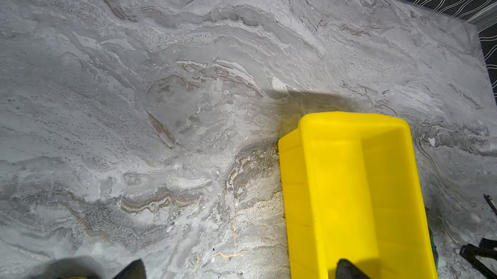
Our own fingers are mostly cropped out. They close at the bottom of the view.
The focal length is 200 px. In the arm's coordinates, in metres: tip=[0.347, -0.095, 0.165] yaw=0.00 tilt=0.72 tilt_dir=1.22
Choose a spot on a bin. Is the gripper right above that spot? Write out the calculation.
Bin: pixel (355, 192)
Going straight down, the gripper lands at: (203, 233)
Offset right in the image ≈ 0.241 m
Offset up in the image ≈ 0.050 m
Image right, in the arm's axes = (cos(yaw), sin(yaw)) = (cos(0.00), sin(0.00)) = (1.000, 0.000)
Image up, in the arm's axes = (-sin(yaw), cos(yaw)) = (0.000, 1.000)
Move = offset right · image right + offset up · image up = 0.241 · (1.000, 0.000) + 0.050 · (0.000, 1.000) = (0.241, 0.050) m
Target = tip + move = (0.347, -0.095) + (0.241, 0.050) = (0.588, -0.045) m
Distance to move = √(0.241² + 0.050²) = 0.246 m
Lined up (within 0.02 m)? 0.246 ≥ 0.02, so no
